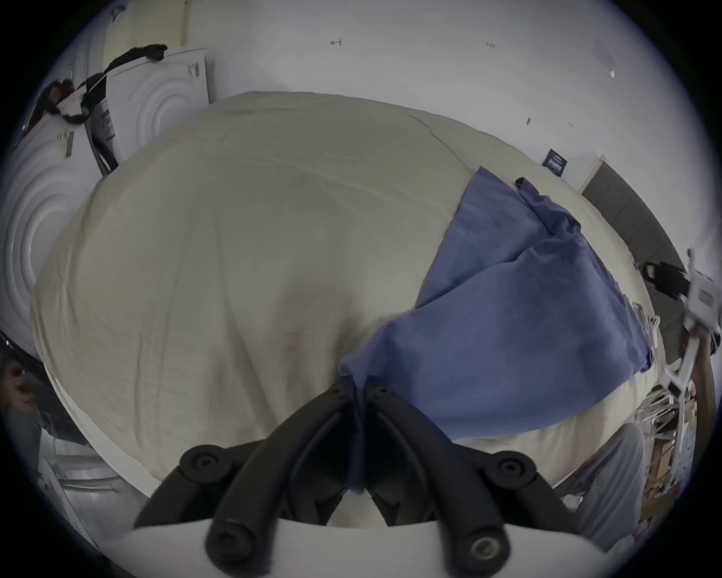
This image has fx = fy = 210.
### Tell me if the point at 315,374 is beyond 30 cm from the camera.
no

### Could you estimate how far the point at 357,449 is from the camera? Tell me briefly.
The scene depth at the point at 357,449 is 8.5 cm.

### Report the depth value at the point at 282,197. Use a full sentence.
The estimated depth of the point at 282,197 from the camera is 19.3 cm.

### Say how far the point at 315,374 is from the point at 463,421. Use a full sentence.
The segment joining the point at 315,374 and the point at 463,421 has a length of 10.9 cm.

